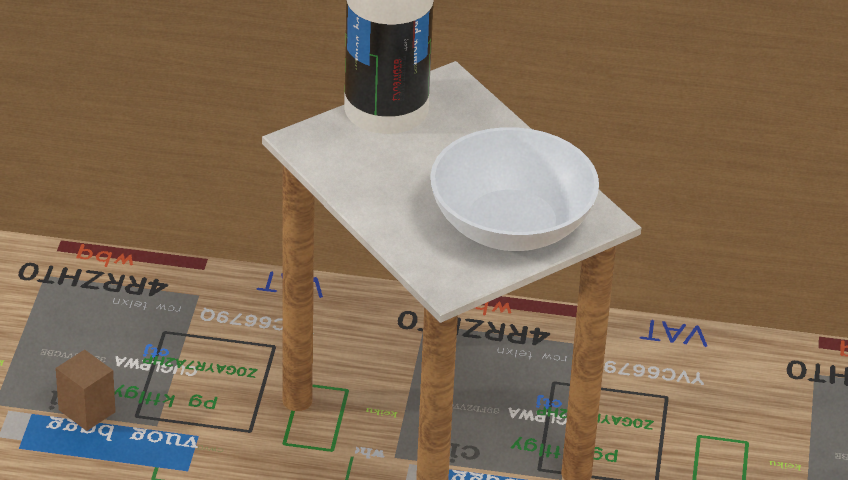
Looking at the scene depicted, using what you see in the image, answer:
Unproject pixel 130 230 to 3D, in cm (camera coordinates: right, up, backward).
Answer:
(-35.6, 1.2, -332.1)

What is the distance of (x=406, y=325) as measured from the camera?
208.1 cm

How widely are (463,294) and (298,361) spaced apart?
26.0cm

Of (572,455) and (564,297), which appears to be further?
(564,297)

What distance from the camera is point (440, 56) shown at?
3.607 meters

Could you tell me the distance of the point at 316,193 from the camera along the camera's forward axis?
1.823 metres

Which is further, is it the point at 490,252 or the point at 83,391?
the point at 83,391

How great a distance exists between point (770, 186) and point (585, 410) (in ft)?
5.117

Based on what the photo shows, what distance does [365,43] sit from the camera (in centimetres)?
182.4

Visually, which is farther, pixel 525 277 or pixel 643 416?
pixel 643 416

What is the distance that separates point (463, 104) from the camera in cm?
189.6

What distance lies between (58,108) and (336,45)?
382 millimetres

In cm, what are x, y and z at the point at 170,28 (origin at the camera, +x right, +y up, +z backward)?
(-33.6, 28.1, -363.3)

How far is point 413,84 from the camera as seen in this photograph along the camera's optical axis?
184.8cm

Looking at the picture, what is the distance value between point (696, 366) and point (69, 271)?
487 millimetres

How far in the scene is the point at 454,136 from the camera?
1.869 metres

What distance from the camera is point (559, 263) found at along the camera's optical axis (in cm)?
177.5
